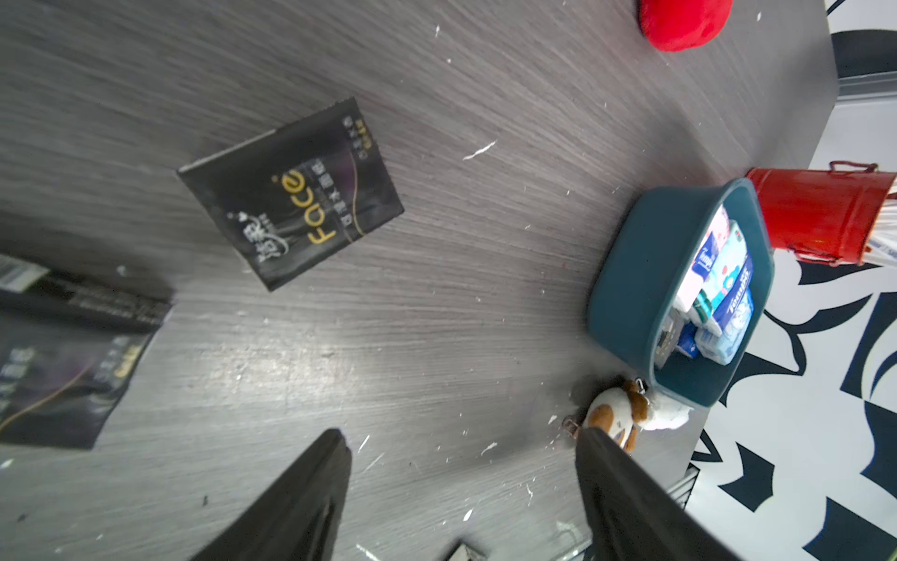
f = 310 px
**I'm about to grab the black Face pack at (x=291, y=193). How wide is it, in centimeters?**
About 6.1 centimeters

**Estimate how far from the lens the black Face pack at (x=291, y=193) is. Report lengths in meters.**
About 0.112 meters

